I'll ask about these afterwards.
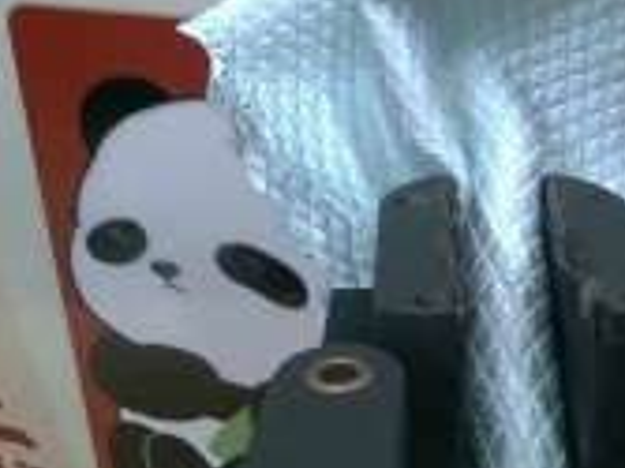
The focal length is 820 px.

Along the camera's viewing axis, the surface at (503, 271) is 3.5 inches out.
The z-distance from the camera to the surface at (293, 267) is 6.9 inches.
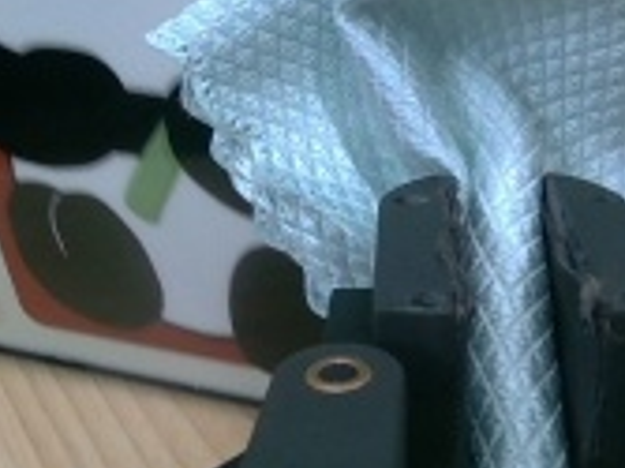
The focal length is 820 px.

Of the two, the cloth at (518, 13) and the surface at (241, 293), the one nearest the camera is the cloth at (518, 13).
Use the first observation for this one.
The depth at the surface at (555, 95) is 4.1 inches.
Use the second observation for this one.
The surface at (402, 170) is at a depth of 4.2 inches.
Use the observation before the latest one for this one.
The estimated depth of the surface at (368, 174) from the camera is 4.5 inches.
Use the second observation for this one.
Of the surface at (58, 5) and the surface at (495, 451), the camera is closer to the surface at (495, 451).
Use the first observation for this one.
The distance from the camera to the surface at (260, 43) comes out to 4.4 inches.
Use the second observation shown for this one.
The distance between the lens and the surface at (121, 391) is 8.7 inches.
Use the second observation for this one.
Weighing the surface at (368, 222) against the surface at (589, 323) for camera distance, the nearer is the surface at (589, 323).
